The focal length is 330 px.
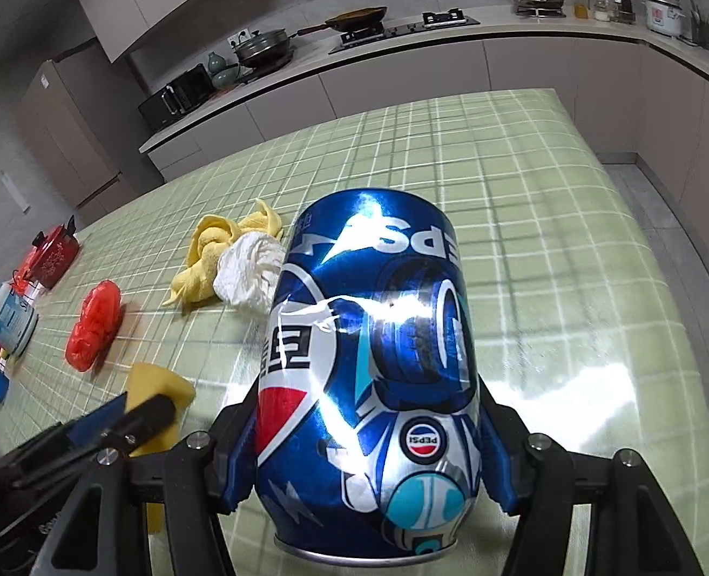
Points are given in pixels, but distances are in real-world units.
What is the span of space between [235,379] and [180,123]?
205.3 centimetres

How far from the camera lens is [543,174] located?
25.1cm

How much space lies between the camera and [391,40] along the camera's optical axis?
1.176 metres

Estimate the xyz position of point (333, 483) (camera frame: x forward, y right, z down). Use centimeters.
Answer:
(6.9, -0.5, 4.6)

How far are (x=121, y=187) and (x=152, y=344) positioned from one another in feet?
7.274

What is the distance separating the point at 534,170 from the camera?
0.257 meters

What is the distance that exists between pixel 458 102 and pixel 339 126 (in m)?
0.175

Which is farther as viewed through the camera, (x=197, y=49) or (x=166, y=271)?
(x=197, y=49)

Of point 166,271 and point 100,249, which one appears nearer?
point 166,271

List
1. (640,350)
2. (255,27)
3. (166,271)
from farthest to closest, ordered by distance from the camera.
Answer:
(255,27), (166,271), (640,350)

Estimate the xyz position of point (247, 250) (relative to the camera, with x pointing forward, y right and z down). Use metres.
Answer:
(0.217, -0.073, -0.026)

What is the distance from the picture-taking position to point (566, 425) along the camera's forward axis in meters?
0.134

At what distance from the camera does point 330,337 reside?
0.288 ft

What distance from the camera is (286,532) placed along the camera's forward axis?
2.75 inches

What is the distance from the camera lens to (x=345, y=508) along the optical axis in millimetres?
66

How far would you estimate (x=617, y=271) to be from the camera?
170 mm

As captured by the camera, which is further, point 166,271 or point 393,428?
point 166,271

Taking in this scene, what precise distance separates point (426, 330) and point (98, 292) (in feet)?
1.264

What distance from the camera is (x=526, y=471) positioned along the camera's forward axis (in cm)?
6.4

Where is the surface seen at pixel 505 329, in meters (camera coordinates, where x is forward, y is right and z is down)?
(0.182, 0.089, 0.024)

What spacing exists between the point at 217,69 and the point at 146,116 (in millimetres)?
602

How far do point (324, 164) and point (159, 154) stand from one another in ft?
6.817

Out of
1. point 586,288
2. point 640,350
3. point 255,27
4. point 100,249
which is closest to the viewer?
point 640,350
